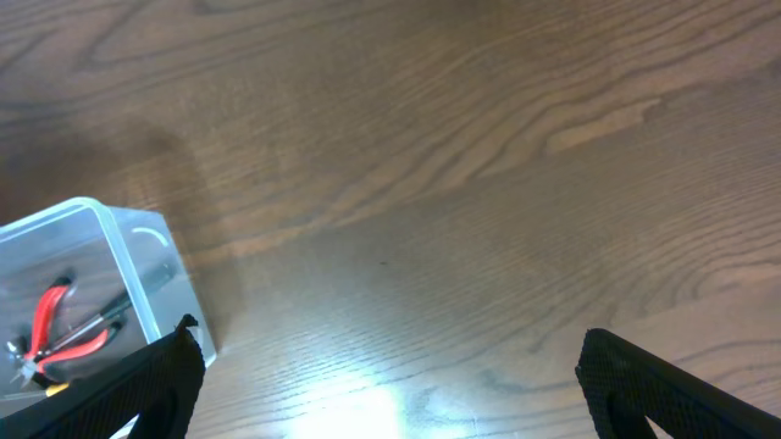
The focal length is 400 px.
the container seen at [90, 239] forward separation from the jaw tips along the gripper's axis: 11 in
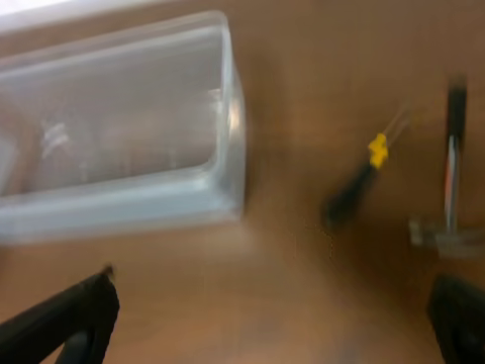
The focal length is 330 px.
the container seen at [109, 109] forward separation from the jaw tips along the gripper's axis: 14 in
